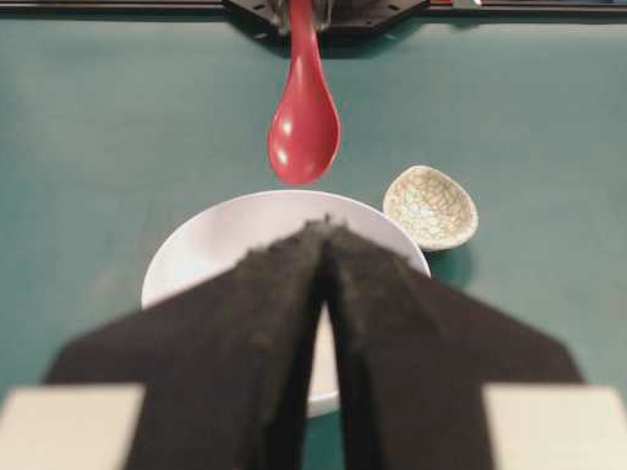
Question: Need the farther of point (544, 132) and point (199, 27) from the camera. Format: JSON
Answer: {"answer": "point (199, 27)"}

Question: Camera-to-point (198, 260) range? In metres, please. Format: JSON
Answer: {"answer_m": 0.469}

Question: Find the depth of the spoon. In metres, please. Format: JSON
Answer: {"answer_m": 0.256}

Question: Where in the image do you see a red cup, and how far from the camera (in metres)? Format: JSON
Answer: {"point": null, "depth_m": null}

Question: At which pixel can you see a bowl, and how far away, in metres? Format: JSON
Answer: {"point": [203, 248], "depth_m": 0.472}

